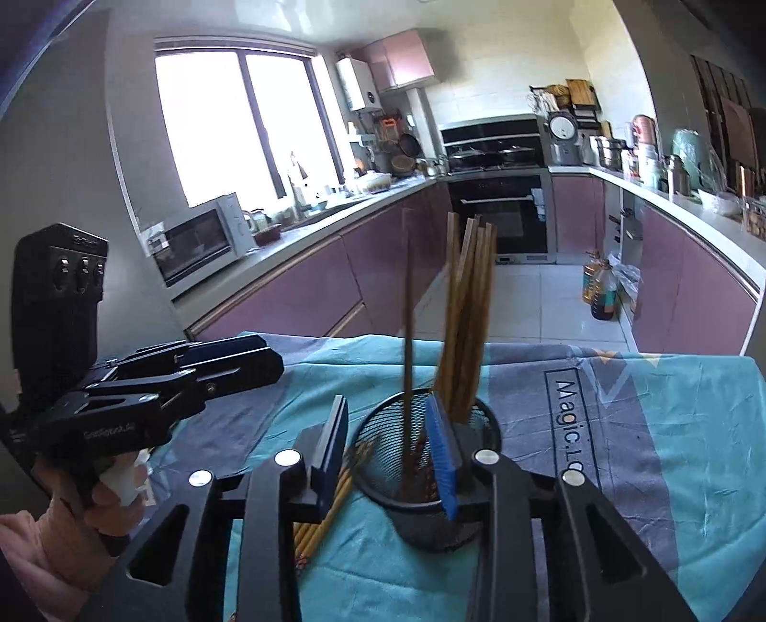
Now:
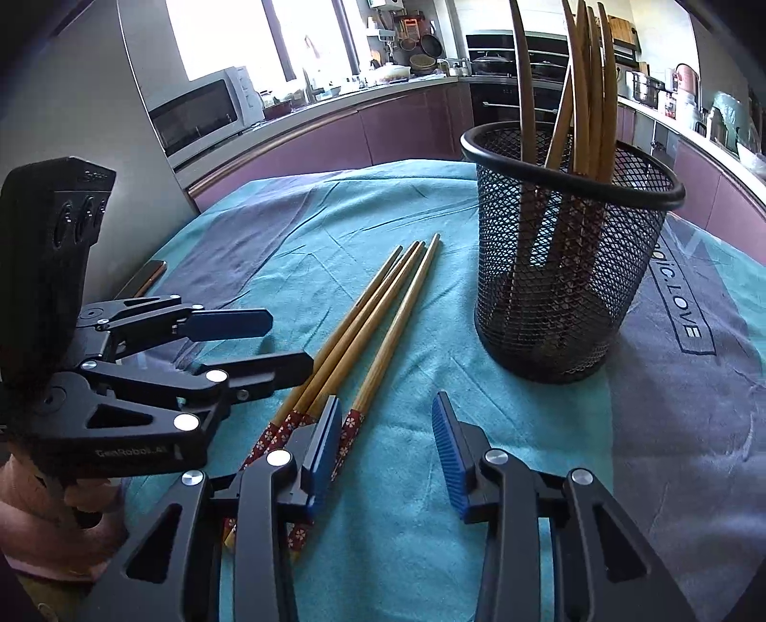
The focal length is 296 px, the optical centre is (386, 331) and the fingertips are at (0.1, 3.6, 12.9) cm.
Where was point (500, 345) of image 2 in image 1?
[399, 529]
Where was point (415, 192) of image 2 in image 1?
[367, 382]
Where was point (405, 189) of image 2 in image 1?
[360, 379]
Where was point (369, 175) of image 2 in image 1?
[335, 359]
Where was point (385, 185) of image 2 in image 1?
[345, 374]
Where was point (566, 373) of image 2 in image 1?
[446, 547]
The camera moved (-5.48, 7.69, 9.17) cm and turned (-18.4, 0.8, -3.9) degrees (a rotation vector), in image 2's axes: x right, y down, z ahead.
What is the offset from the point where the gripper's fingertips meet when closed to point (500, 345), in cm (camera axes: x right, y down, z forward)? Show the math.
In image 1: (399, 529)
Lens distortion: noticeable, but triangulation still works here
Corrected for the turn = (399, 529) rotated by (18.4, -0.8, 3.9) degrees = (385, 413)
Disparity in x = 385 - 500 = -115 px
Pixels from centre = 385 - 386 = -1 px
Depth = (focal length * move right - pixels from centre * move ahead) / disparity = (296 * (-5.48) - (-1) * 9.17) / (-115) = (-1622.08 - (-9.17)) / (-115) = -1612.91 / (-115) = 14.0 cm
Right of the camera: about 5.7 cm
Down from the camera: about 0.7 cm
From the fingertips = (right, down, depth) - fingertips = (5.7, 0.7, 14.0) - (0.1, 3.6, 12.9) = (5.6, -2.9, 1.1) cm
Is that point where the fingertips would close? no
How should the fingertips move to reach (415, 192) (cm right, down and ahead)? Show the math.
In image 1: (367, 382)
Lens distortion: too large to triangulate
Estimated depth: about 25.7 cm
Right of the camera: about 2.8 cm
Down from the camera: about -13.3 cm
From the fingertips = (right, down, depth) - fingertips = (2.8, -13.3, 25.7) - (0.1, 3.6, 12.9) = (2.7, -16.9, 12.8) cm
Is that point where the fingertips would close? no
